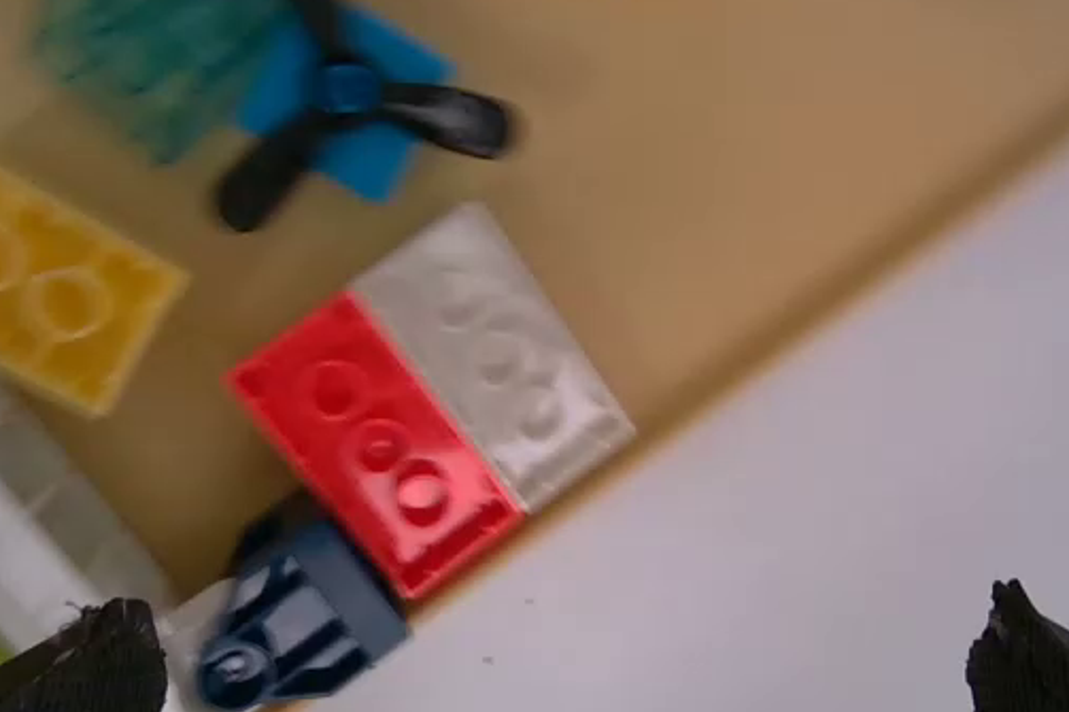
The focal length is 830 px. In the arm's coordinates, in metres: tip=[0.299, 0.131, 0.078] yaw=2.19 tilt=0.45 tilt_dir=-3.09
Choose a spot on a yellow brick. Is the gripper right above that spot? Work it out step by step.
Yellow brick: at (22, 277)
Going straight down, the gripper lands at: (455, 472)
Offset right in the picture ~ -0.082 m
Offset up in the picture ~ 0.044 m
Picture right, in the arm's axes = (cos(yaw), sin(yaw)) = (cos(2.19), sin(2.19)) = (-0.580, 0.814)
Picture up, in the arm's axes = (-sin(yaw), cos(yaw)) = (-0.814, -0.580)
Move = offset right * picture right + offset up * picture up = -0.082 * (-0.580, 0.814) + 0.044 * (-0.814, -0.580) = (0.012, -0.092) m
Target = tip + move = (0.299, 0.131) + (0.012, -0.092) = (0.311, 0.039) m
Distance to move = sqrt(0.012**2 + (-0.092)**2) = 0.093 m
Lined up (within 0.02 m)? 0.093 >= 0.02, so no
